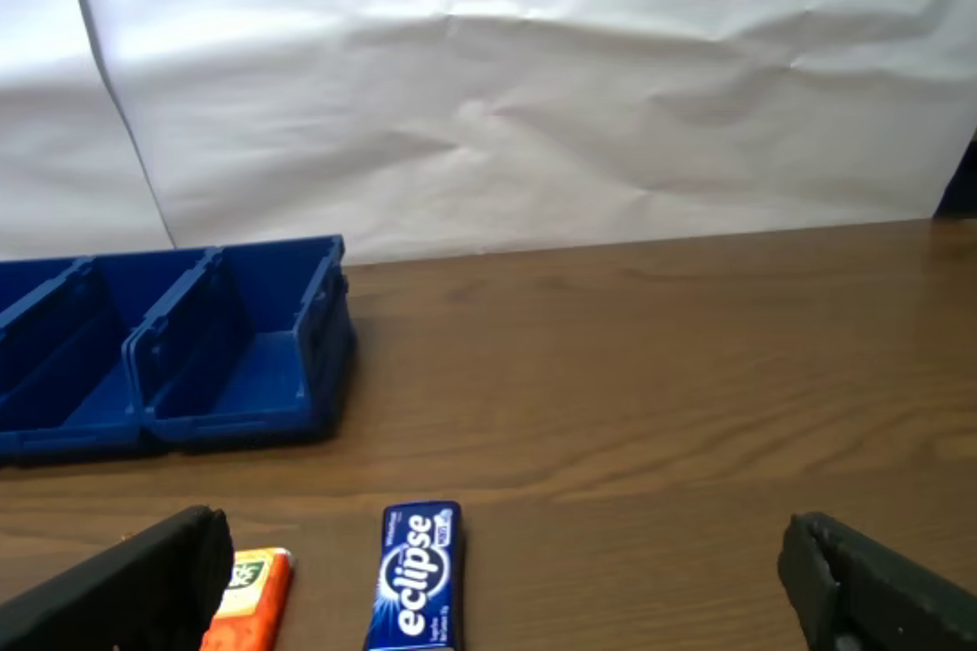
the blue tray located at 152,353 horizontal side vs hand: left
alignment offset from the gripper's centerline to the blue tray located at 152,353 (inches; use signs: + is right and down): (-9, 4)
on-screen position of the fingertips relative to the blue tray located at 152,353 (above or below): below
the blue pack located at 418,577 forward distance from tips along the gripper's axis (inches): 4
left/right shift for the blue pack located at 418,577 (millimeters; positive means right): -42
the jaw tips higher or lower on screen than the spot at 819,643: higher
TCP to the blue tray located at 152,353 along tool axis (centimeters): 23
